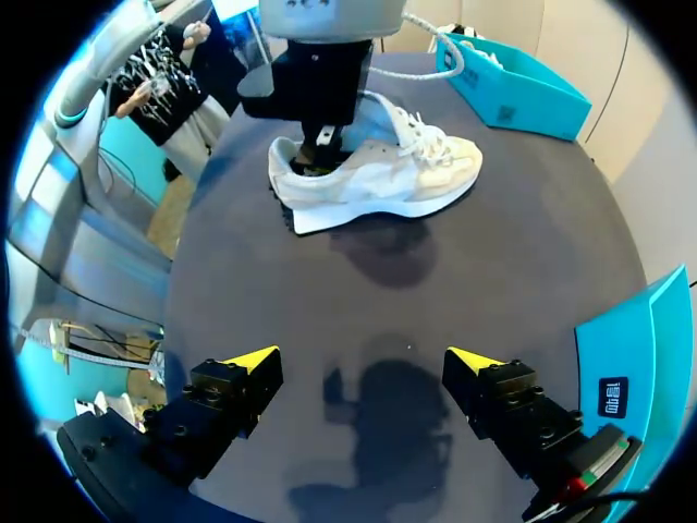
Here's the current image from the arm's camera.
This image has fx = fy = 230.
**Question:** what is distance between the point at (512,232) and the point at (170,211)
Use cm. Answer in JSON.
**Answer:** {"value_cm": 242.1}

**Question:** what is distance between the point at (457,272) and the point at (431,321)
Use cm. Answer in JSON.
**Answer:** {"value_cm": 6.8}

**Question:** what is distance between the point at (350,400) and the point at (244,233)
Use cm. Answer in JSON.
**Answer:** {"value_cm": 27.9}

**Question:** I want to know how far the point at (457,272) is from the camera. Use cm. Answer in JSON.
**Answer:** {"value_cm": 26.1}

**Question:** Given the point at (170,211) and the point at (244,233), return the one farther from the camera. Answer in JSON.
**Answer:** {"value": "point at (170,211)"}

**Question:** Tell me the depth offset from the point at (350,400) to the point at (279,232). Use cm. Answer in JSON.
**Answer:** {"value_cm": 8.8}

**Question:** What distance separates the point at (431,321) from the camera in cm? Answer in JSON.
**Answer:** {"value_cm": 24.4}

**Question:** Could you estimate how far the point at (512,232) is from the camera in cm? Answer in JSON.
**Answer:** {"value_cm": 27.1}

